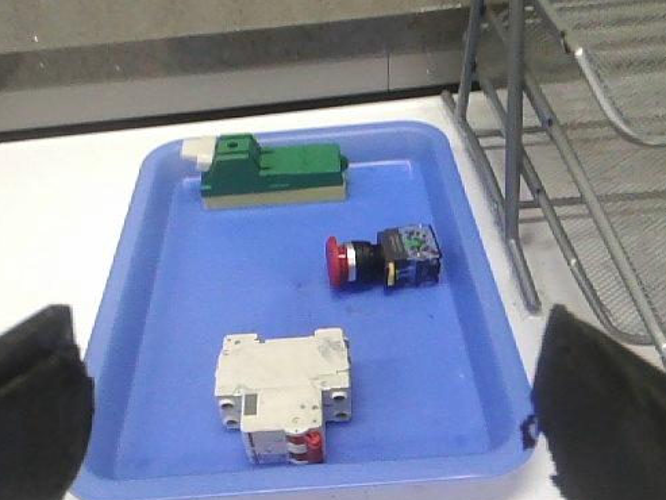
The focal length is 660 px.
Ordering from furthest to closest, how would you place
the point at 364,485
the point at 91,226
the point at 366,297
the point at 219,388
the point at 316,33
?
1. the point at 316,33
2. the point at 91,226
3. the point at 366,297
4. the point at 219,388
5. the point at 364,485

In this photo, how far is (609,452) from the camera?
86mm

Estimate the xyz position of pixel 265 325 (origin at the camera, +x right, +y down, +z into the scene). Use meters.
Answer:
(-0.046, 0.051, 0.453)

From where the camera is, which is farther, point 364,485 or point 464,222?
point 464,222

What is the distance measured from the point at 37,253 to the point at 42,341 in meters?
0.481

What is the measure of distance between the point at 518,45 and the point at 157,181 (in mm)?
301

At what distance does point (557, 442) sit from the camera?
99 millimetres

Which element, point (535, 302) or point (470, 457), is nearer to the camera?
point (470, 457)

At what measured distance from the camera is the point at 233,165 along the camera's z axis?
514 millimetres

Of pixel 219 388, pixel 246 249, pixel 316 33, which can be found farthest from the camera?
pixel 316 33

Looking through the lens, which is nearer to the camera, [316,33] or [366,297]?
[366,297]

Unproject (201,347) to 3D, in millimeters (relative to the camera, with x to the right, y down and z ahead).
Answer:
(-87, 64, 442)

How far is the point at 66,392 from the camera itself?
92 mm

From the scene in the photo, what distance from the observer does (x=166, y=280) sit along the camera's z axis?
48.9 centimetres

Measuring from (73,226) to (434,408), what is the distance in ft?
1.084

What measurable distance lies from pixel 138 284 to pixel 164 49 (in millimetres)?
243

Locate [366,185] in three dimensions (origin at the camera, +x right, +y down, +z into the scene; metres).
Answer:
(0.028, -0.054, 0.552)

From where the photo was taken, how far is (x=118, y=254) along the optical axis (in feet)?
1.546

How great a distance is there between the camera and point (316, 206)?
0.538m

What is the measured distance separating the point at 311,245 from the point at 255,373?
148mm

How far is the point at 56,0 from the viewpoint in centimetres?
63.4

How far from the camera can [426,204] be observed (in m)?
0.531

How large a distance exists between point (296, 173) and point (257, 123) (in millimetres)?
137
